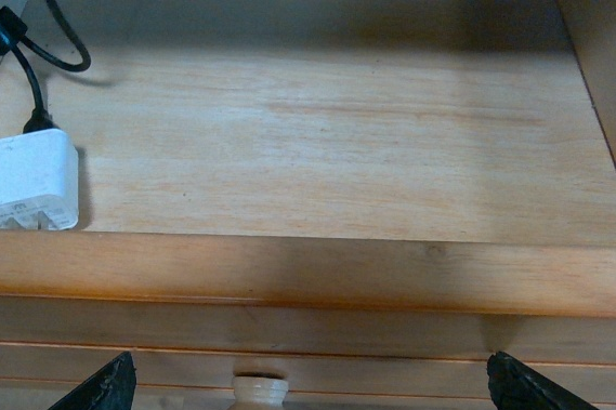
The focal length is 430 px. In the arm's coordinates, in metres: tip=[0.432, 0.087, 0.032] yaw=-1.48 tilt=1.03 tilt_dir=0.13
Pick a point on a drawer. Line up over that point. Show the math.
Drawer: pixel (270, 272)
Spot straight below the gripper: (304, 361)
Error right in the image ≈ -0.007 m
Error up in the image ≈ 0.009 m
Image right, in the arm's axes = (cos(yaw), sin(yaw)) = (cos(-1.48), sin(-1.48)) = (0.091, -0.996)
Image up, in the arm's axes = (-sin(yaw), cos(yaw)) = (0.996, 0.091)
Move = error right × image right + error up × image up = -0.007 × (0.091, -0.996) + 0.009 × (0.996, 0.091) = (0.008, 0.008) m
Goal = tip + move = (0.432, 0.087) + (0.008, 0.008) = (0.440, 0.095) m
Distance to move = √(0.008² + 0.008²) = 0.011 m
Lined up before the move (within 0.02 m)? 0.011 < 0.02, so yes
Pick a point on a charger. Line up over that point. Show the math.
Charger: pixel (29, 180)
Spot straight below the gripper: (304, 361)
Error right in the image ≈ -0.113 m
Error up in the image ≈ 0.090 m
Image right, in the arm's axes = (cos(yaw), sin(yaw)) = (cos(-1.48), sin(-1.48)) = (0.091, -0.996)
Image up, in the arm's axes = (-sin(yaw), cos(yaw)) = (0.996, 0.091)
Move = error right × image right + error up × image up = -0.113 × (0.091, -0.996) + 0.090 × (0.996, 0.091) = (0.079, 0.121) m
Goal = tip + move = (0.432, 0.087) + (0.079, 0.121) = (0.511, 0.208) m
Distance to move = √(0.079² + 0.121²) = 0.145 m
Lined up before the move (within 0.02 m)? 0.145 ≥ 0.02, so no
